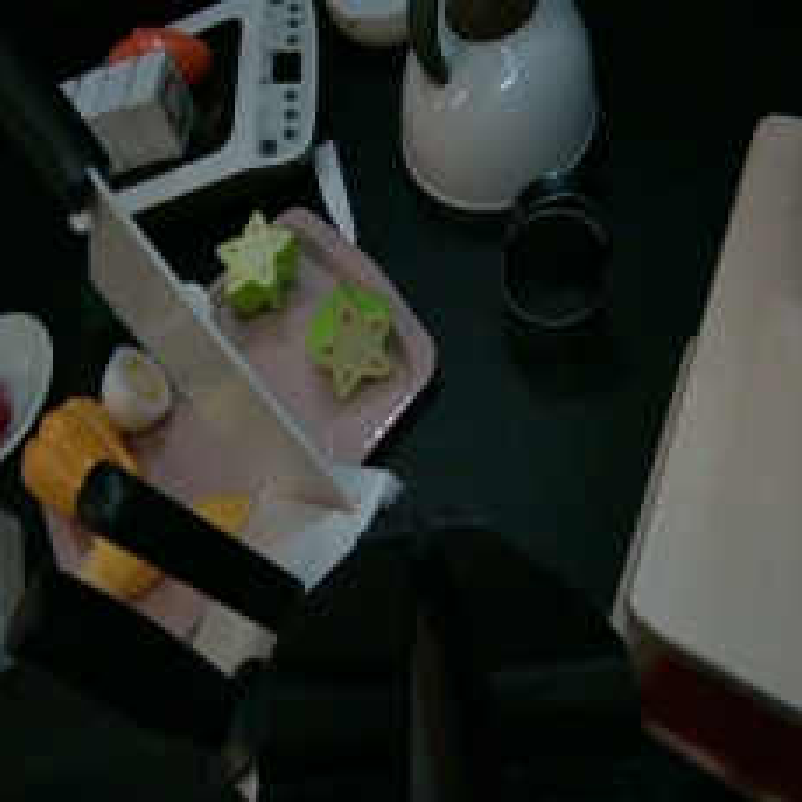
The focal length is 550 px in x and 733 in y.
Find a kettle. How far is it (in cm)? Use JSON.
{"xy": [495, 96], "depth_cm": 29.0}
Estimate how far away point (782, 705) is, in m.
0.132
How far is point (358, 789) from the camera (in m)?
0.071
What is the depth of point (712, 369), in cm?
16.1
